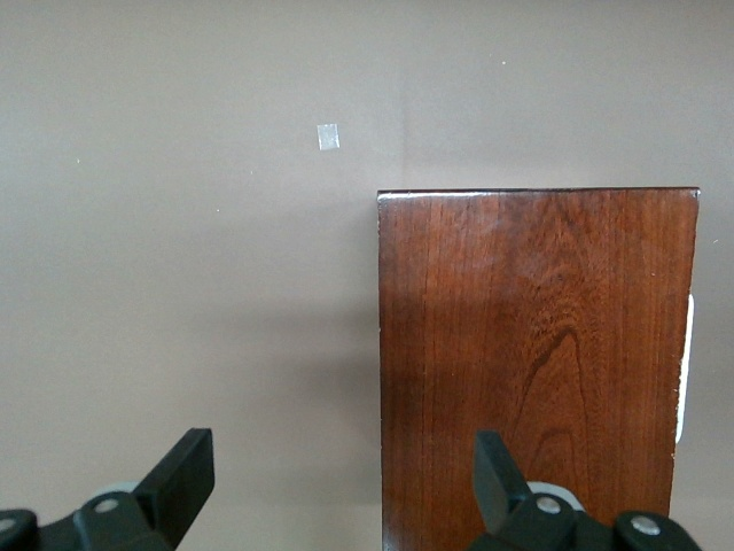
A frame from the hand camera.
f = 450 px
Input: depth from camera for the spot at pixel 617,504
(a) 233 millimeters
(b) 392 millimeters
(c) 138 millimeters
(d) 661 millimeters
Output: b
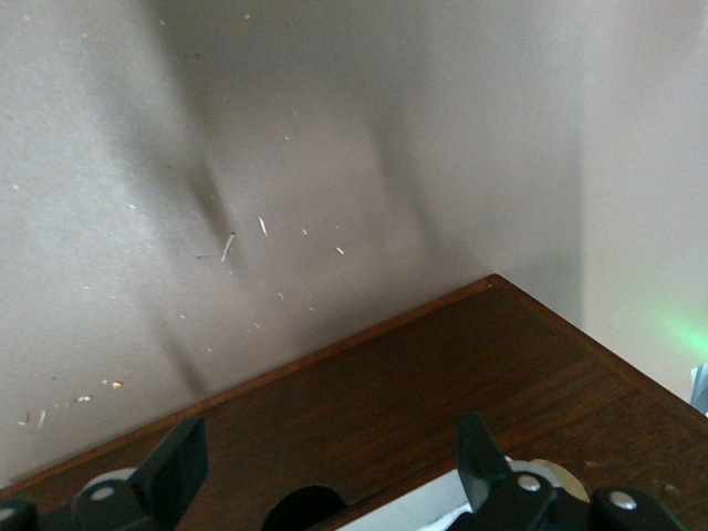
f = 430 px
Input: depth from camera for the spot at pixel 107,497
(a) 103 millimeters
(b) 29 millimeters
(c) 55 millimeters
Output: a
